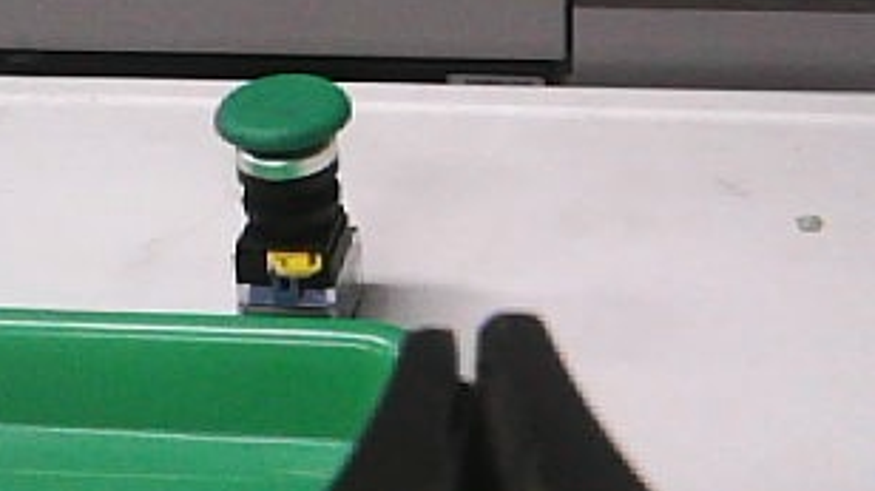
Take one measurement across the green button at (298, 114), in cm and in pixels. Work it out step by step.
True size ~ 3.7 cm
Opposite edges: (217, 114), (350, 114)
Size in pixels = 350 - 217 = 133 px
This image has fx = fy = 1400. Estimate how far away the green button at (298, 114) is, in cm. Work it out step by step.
Distance from the camera = focal length * true size / size in pixels = 1400 * 3.7 / 133 = 38.9 cm
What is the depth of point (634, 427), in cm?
38.2
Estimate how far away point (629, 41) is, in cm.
55.7
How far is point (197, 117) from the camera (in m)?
0.55
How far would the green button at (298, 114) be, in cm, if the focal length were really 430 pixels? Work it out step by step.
Distance from the camera = focal length * true size / size in pixels = 430 * 3.7 / 133 = 12.0 cm
